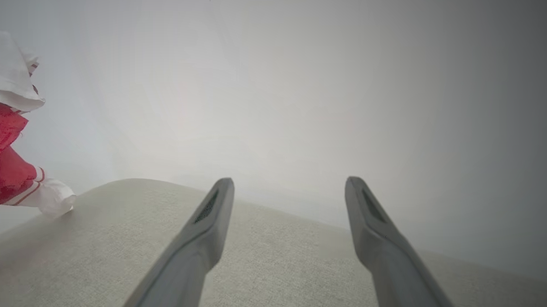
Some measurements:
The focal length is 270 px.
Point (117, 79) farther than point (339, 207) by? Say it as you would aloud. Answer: One hundred seventy-seven millimetres
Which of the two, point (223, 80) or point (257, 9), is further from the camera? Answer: Point (223, 80)
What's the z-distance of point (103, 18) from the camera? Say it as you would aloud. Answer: Six hundred thirty-seven millimetres
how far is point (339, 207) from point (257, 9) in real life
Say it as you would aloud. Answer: Three hundred eighty-five millimetres
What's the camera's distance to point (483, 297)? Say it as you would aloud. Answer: Two hundred eighty-four millimetres
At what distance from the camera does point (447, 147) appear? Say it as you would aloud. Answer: Three hundred ninety-four millimetres
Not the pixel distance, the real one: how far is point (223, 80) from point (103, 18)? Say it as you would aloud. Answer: Three hundred sixty-one millimetres
